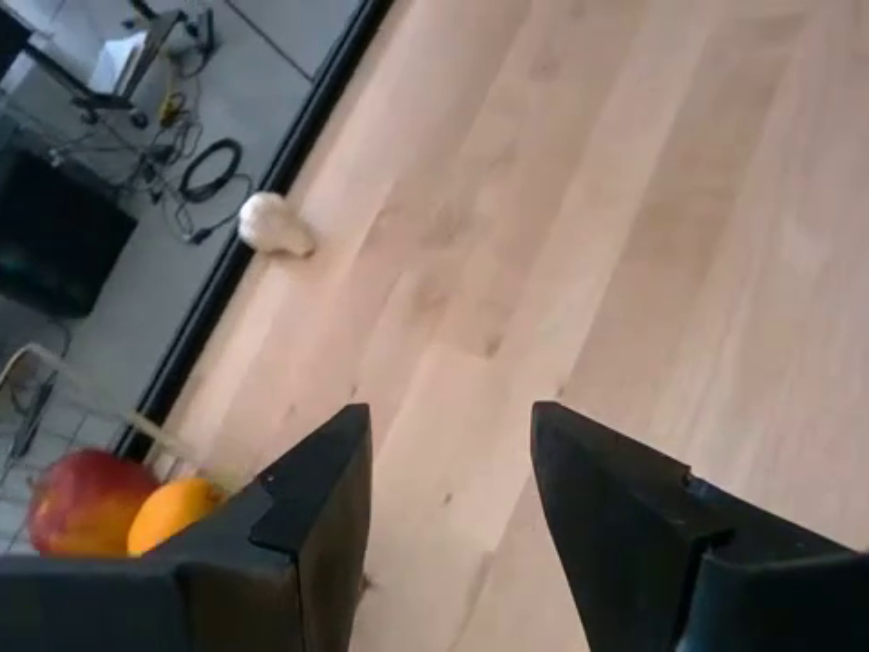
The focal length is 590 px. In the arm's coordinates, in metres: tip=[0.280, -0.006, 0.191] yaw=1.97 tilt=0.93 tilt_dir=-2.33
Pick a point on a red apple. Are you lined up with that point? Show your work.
Red apple: pixel (91, 489)
Going straight down, the gripper lands at: (626, 554)
Offset right in the image: about -0.317 m
Offset up in the image: about 0.051 m
Image right, in the arm's axes = (cos(yaw), sin(yaw)) = (cos(1.97), sin(1.97)) = (-0.389, 0.921)
Image up, in the arm's axes = (-sin(yaw), cos(yaw)) = (-0.921, -0.389)
Move = offset right * image right + offset up * image up = -0.317 * (-0.389, 0.921) + 0.051 * (-0.921, -0.389) = (0.076, -0.312) m
New position = tip + move = (0.280, -0.006) + (0.076, -0.312) = (0.356, -0.318) m
Length of the move = sqrt(0.076^2 + (-0.312)^2) = 0.321 m
Lined up (within 0.02 m)? 0.321 >= 0.02, so no
